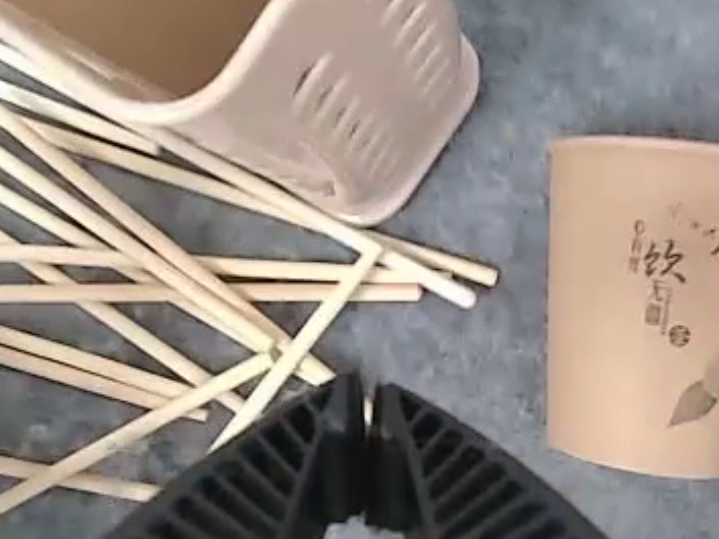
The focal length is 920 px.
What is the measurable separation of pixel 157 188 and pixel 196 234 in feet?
0.071

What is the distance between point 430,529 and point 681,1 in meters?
0.253

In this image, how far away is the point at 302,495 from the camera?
0.357 feet

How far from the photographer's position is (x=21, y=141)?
0.325 m

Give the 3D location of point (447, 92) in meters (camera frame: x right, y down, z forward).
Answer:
(0.025, -0.051, 0.263)

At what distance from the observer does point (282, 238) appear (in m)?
0.312

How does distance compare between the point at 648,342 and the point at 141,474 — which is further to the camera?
the point at 141,474

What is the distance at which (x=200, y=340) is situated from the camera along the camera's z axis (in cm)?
31.3

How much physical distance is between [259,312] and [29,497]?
96 mm

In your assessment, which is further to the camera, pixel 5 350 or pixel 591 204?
pixel 5 350

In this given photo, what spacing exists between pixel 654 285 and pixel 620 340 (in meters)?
0.017

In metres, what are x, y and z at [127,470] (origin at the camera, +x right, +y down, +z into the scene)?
(-0.076, 0.066, 0.310)

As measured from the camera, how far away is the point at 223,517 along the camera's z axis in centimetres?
10.1

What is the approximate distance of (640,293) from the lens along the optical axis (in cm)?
23.7

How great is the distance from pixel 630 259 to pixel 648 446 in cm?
4.9

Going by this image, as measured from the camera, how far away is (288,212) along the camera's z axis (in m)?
0.309

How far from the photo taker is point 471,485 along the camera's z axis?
10.8cm

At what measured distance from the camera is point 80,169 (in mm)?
320

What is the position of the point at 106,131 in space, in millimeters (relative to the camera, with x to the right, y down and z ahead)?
(-86, -47, 319)

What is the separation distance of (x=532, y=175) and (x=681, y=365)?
9.0 cm
